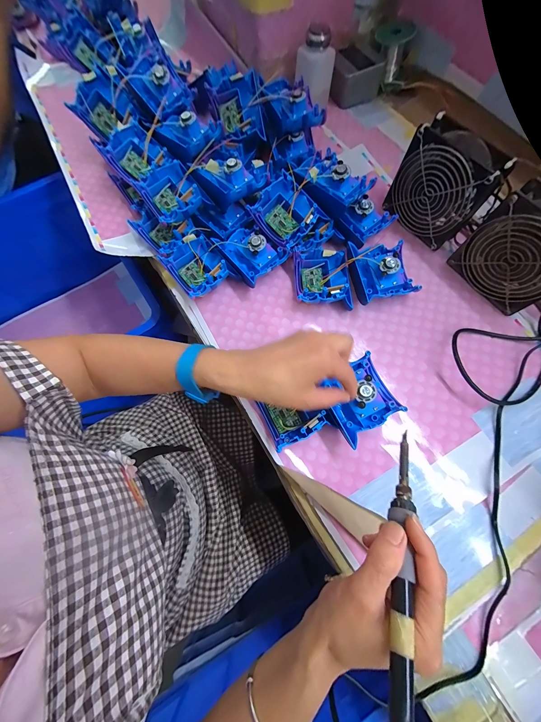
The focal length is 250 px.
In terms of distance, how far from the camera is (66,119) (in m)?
0.476

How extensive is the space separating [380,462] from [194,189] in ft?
1.404

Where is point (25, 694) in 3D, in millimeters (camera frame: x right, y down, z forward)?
(-124, 168, 127)

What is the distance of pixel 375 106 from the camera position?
50.7 cm

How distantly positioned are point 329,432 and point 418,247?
327mm

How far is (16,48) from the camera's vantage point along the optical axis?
1.609 ft

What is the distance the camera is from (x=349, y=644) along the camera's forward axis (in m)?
0.178

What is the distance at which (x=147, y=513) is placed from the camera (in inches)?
9.91

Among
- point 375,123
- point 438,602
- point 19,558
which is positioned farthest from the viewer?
point 375,123

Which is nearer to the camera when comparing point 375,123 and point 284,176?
point 284,176

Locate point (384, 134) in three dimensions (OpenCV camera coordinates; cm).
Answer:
(22.4, -44.3, 49.4)

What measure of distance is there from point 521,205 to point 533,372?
20.8cm

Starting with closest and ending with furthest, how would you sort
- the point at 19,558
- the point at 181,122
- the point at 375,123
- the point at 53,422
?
the point at 19,558, the point at 53,422, the point at 181,122, the point at 375,123

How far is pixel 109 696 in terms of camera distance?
0.153 meters

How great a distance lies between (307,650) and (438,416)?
274mm

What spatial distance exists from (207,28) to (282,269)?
21.72 inches

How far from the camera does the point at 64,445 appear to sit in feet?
0.671

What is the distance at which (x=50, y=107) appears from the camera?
486mm

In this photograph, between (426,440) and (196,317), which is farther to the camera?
(196,317)

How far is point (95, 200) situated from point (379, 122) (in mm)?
551

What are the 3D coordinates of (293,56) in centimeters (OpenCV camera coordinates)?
(4.3, -55.7, 46.3)

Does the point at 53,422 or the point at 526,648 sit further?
the point at 526,648

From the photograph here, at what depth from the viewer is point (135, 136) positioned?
0.375 meters
